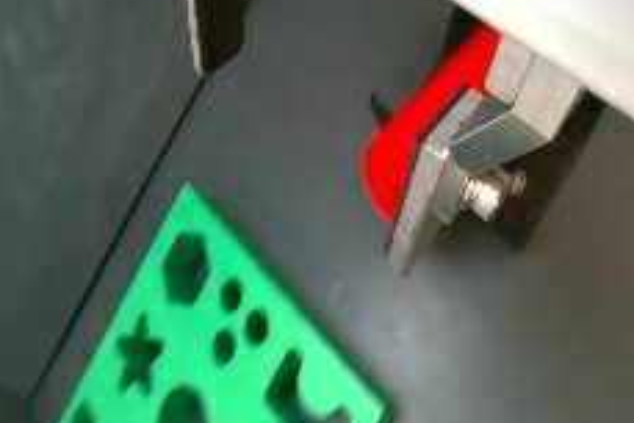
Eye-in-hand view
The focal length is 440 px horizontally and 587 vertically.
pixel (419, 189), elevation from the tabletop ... 24.4cm
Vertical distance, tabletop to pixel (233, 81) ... 0.0cm
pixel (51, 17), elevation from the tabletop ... 11.7cm
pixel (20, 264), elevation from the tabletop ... 5.8cm
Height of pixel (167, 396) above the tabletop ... 4.7cm
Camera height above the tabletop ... 36.0cm
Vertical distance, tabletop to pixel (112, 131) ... 4.6cm
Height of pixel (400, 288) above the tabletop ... 0.0cm
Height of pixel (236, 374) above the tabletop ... 4.9cm
